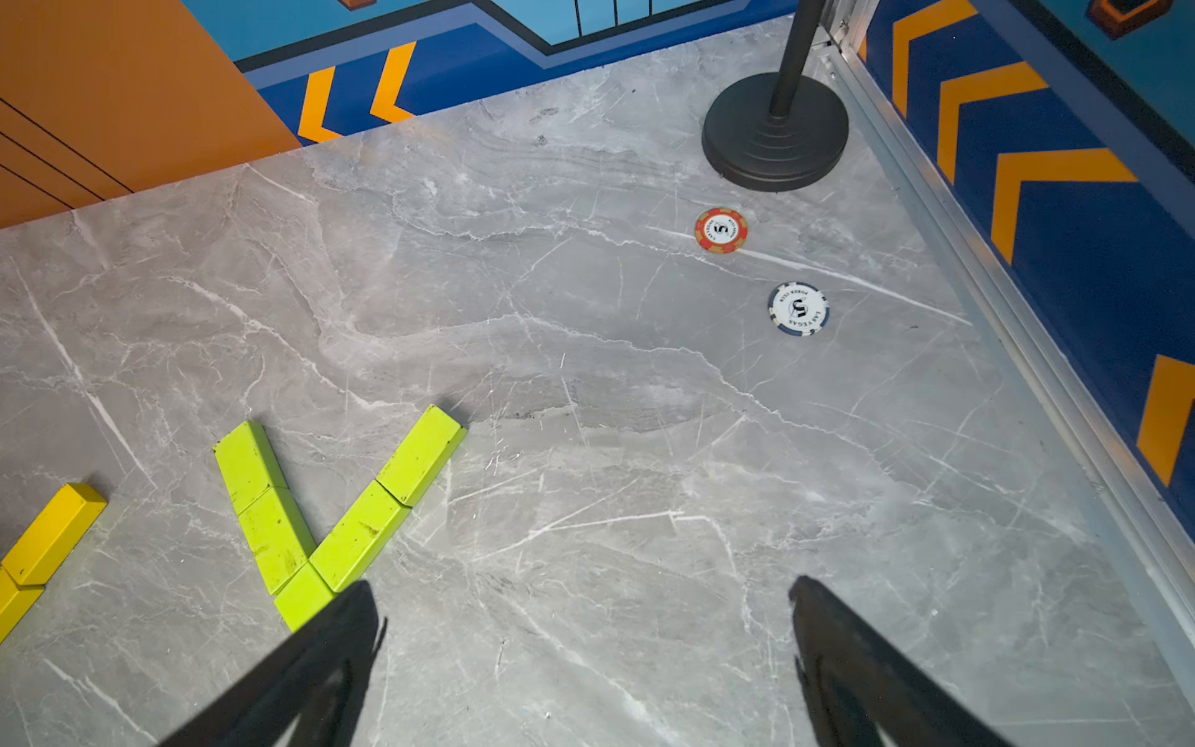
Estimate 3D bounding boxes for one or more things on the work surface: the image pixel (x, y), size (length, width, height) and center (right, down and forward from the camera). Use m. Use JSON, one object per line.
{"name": "lime green block", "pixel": [279, 538], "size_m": [0.060, 0.034, 0.016], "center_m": [-0.218, 0.105, 0.286]}
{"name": "lime green block", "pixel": [248, 465], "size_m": [0.059, 0.035, 0.016], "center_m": [-0.258, 0.065, 0.308]}

